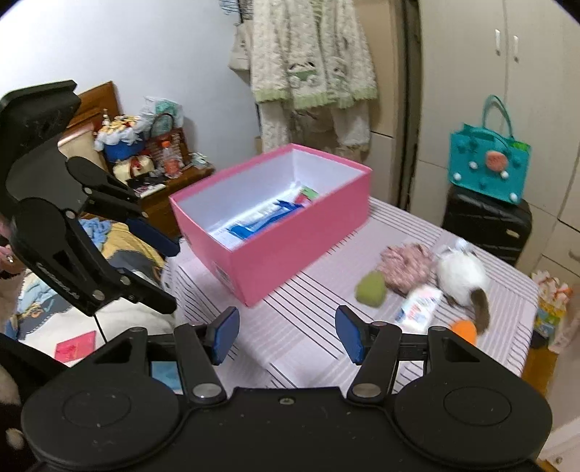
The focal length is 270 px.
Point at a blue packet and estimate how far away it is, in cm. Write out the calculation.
Pixel: (242, 230)
Edge pixels: (234, 234), (293, 203)
Size in the image = √((293 - 234)² + (234 - 203)²) = 67 px
True size ≈ 12.8 cm
Distance = focal length × true size / size in the image = 270 × 12.8 / 67 = 51.6 cm
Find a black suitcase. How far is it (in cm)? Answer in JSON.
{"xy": [498, 227], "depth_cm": 71.4}
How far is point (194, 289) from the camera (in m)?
0.410
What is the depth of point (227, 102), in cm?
138.9
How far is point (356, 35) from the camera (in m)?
0.841
